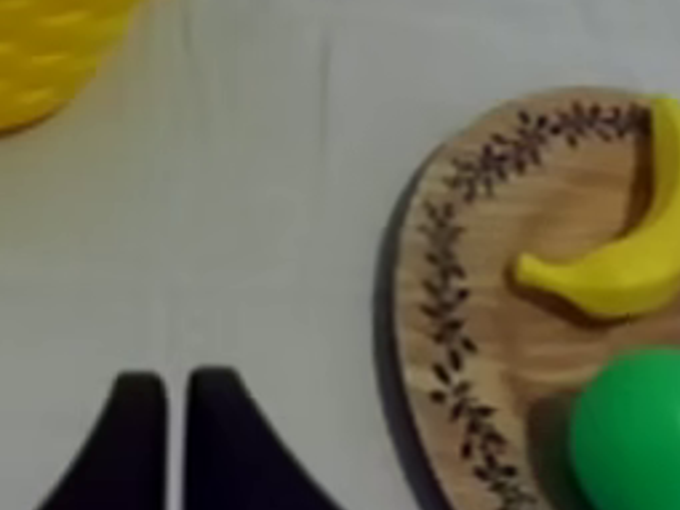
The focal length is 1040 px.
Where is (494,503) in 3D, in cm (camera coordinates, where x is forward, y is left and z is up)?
(37.8, -6.0, -9.2)

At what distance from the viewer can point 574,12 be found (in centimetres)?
58.4

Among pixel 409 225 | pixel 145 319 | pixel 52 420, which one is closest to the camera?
pixel 52 420

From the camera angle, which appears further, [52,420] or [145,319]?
[145,319]

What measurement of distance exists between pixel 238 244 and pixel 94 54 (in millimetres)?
96

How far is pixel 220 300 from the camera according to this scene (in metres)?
0.402

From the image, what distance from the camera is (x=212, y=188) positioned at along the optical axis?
0.432m

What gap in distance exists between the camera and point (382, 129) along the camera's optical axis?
18.96 inches

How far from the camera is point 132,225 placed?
0.409m

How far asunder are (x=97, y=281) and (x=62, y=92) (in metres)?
0.080

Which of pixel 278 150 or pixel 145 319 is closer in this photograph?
pixel 145 319

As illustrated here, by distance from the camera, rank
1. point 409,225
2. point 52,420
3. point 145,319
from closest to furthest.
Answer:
point 52,420
point 145,319
point 409,225

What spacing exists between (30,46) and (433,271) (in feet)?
0.609

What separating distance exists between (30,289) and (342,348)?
0.405 feet

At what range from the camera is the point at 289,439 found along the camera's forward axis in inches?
14.89

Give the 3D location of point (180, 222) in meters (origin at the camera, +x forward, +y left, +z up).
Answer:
(0.417, 0.065, 0.013)

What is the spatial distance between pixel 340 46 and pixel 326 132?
0.059m

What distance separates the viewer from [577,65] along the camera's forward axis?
0.553 meters

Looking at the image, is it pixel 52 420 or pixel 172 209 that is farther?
pixel 172 209

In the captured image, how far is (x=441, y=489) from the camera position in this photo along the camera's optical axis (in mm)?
375

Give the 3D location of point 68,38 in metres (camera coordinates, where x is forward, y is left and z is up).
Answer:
(0.369, 0.100, 0.081)

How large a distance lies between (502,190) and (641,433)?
143 mm

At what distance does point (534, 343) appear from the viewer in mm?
437
